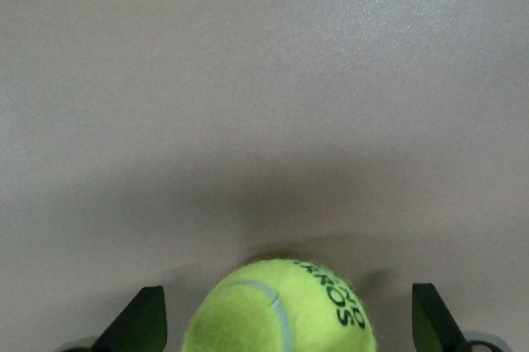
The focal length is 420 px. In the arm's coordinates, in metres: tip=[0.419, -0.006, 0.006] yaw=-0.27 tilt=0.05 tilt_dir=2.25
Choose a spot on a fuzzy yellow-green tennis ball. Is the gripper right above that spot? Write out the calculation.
Fuzzy yellow-green tennis ball: pixel (280, 331)
Where the gripper would land: (289, 292)
Gap right in the image ≈ 0.000 m
Gap up in the image ≈ 0.002 m
Image right, in the arm's axes = (cos(yaw), sin(yaw)) = (cos(-0.27), sin(-0.27)) = (0.964, -0.267)
Image up, in the arm's axes = (-sin(yaw), cos(yaw)) = (0.267, 0.964)
Move = gap right × image right + gap up × image up = 0.000 × (0.964, -0.267) + 0.002 × (0.267, 0.964) = (0.001, 0.002) m
New position = tip + move = (0.419, -0.006) + (0.001, 0.002) = (0.420, -0.004) m
Distance to move = √(0.001² + 0.002²) = 0.002 m
Lined up (within 0.02 m)? 0.002 < 0.02, so yes
